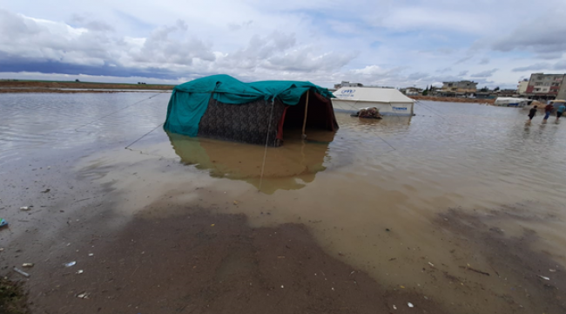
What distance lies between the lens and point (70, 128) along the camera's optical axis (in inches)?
401

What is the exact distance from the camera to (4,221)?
346cm

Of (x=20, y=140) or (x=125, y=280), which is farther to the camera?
(x=20, y=140)

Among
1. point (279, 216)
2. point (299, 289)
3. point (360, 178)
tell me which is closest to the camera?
point (299, 289)

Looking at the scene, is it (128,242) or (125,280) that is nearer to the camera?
(125,280)

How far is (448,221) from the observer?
3.98 meters

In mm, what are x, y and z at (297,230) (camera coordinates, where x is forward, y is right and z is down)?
(3584, 208, 1063)

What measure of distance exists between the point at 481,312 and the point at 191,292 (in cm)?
282

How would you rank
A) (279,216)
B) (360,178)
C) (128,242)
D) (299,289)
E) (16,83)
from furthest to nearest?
(16,83)
(360,178)
(279,216)
(128,242)
(299,289)

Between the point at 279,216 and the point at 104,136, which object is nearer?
the point at 279,216

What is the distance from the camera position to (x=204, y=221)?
376cm

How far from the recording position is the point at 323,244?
10.8 ft

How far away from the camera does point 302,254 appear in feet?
10.1

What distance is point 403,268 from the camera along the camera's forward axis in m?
2.92

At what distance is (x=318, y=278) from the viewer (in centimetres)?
272

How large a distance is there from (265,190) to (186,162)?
8.89 ft

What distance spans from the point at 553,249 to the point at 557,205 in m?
2.02

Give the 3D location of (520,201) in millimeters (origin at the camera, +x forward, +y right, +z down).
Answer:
(4812, 4605, 853)

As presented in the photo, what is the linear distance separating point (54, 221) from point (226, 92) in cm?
643

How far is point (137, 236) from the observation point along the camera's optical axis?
3.31m

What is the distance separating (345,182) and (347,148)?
355cm

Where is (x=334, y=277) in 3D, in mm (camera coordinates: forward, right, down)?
(2738, 572, 1332)

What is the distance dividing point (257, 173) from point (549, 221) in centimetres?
539
